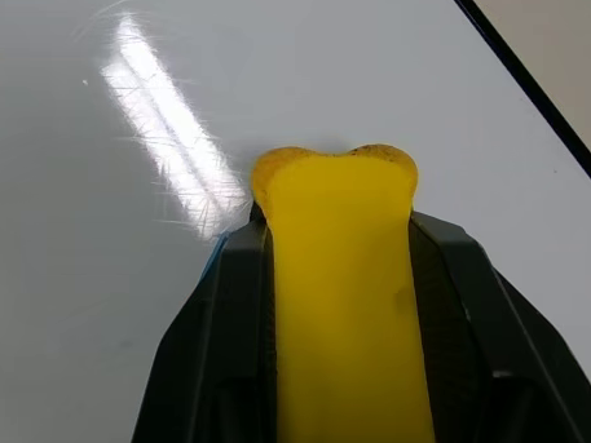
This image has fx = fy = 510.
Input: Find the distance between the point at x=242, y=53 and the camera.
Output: 12.9 centimetres
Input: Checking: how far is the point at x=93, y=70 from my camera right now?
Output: 12.2 centimetres
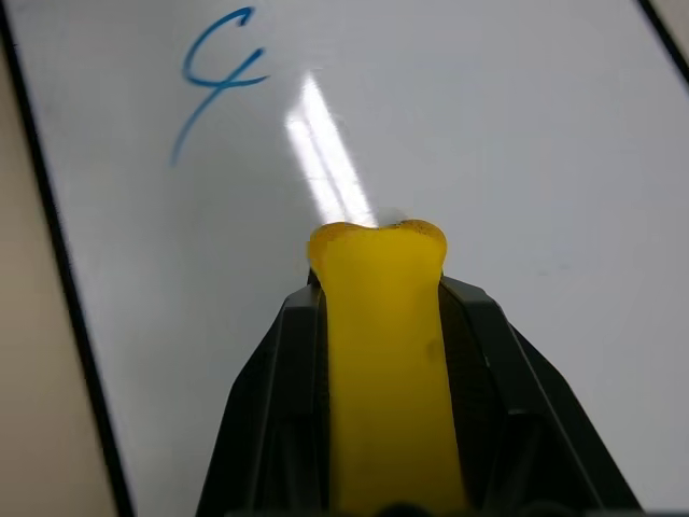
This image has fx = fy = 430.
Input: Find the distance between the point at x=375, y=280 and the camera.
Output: 9.1 centimetres
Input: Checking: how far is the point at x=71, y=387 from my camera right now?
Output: 12.1 centimetres
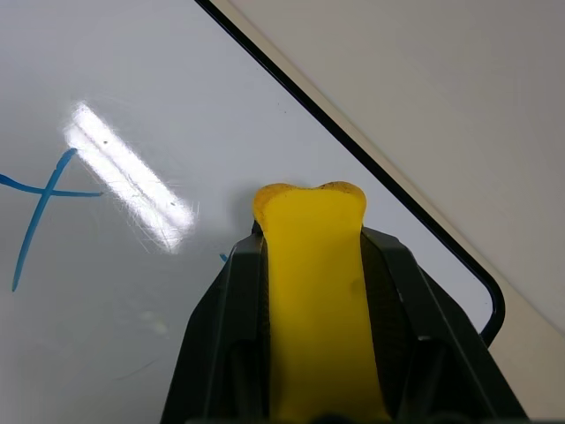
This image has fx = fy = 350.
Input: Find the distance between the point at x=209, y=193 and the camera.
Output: 12.5 centimetres
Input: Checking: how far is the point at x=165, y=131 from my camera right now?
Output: 12.7 centimetres
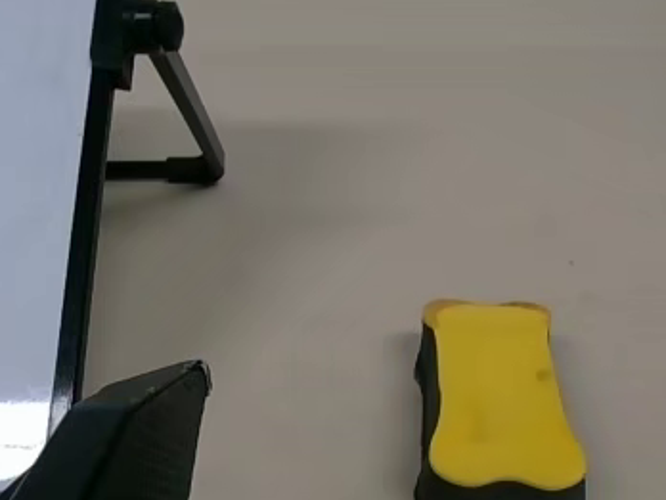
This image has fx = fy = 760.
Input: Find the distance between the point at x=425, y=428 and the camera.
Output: 18.9 centimetres
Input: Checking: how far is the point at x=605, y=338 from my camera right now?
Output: 23.3 centimetres
